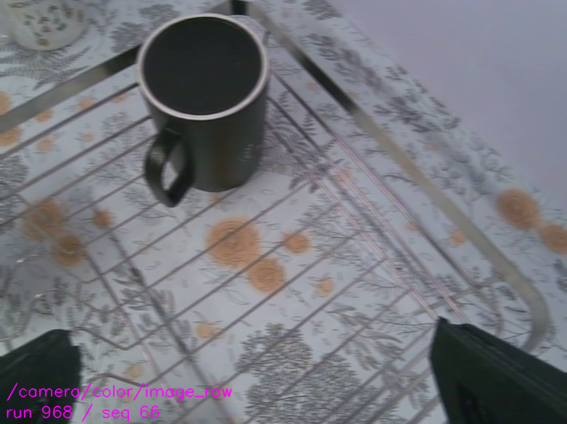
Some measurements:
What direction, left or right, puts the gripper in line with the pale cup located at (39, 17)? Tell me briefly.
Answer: Hmm, left.
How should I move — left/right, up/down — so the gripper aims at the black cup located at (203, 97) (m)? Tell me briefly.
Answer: 0.037 m to the left and 0.035 m up, roughly.
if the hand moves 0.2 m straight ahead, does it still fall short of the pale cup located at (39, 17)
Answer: Yes
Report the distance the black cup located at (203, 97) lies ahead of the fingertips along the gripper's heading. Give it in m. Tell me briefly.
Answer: 0.165 m in the pointing direction.
